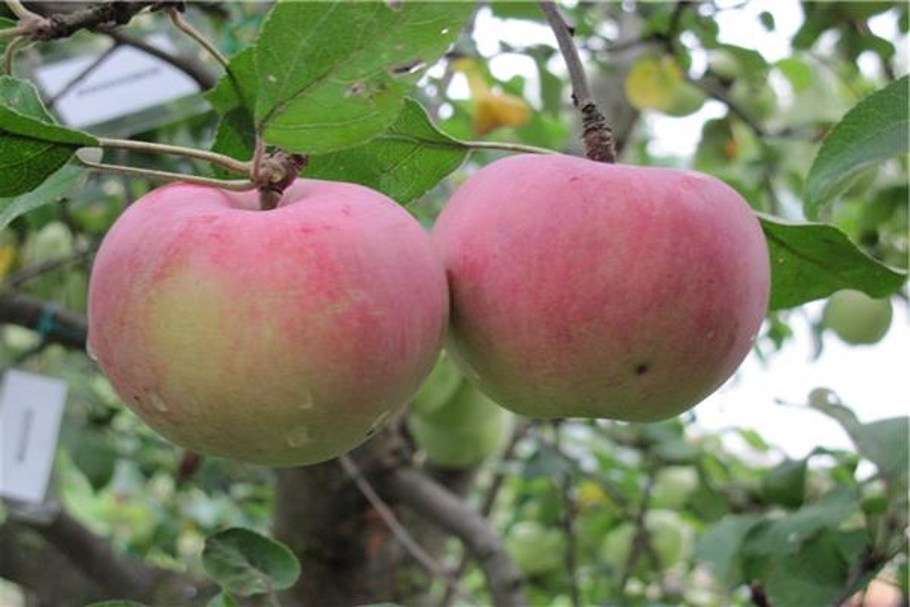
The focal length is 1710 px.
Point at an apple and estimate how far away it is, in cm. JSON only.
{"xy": [267, 316], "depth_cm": 37.7}
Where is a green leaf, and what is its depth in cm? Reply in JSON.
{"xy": [396, 158], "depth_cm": 43.9}
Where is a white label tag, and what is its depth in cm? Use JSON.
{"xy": [114, 84], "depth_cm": 68.2}
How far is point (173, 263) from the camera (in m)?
0.38
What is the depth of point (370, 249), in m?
0.38
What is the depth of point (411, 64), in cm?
39.1
